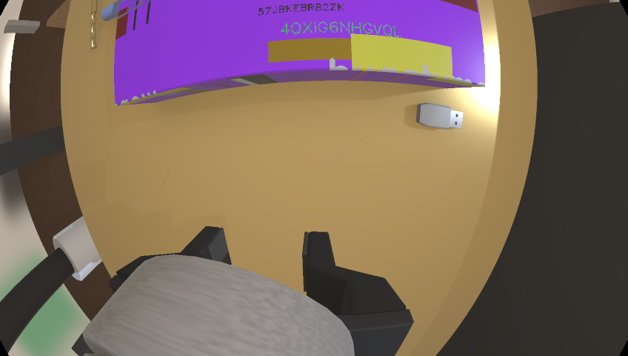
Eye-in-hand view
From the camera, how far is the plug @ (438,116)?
12.2 centimetres
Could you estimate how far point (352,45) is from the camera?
8.0 centimetres
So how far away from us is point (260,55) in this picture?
8.2 centimetres
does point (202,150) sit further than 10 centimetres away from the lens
Yes
